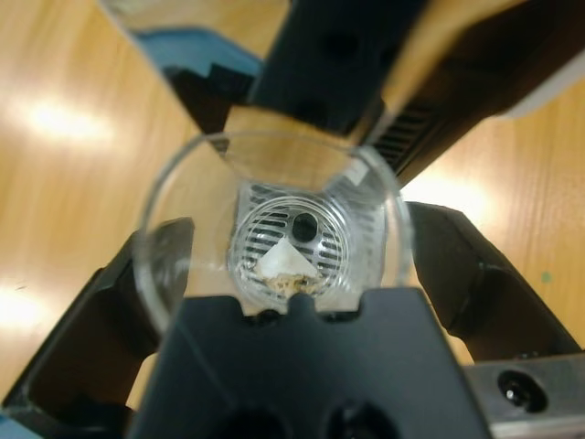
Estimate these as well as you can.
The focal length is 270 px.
The distance from the spot at pixel 257,273 to the round drip grille at 291,240 is 2.6 cm.
Of the spot at pixel 501,310 and the round drip grille at 291,240, nearest the camera position is the spot at pixel 501,310.
In the depth comparison of the spot at pixel 257,273 and the spot at pixel 61,269, the closer one is the spot at pixel 257,273.
The 3D distance between the spot at pixel 81,156 and the spot at pixel 493,257 comes to 24.6 cm.
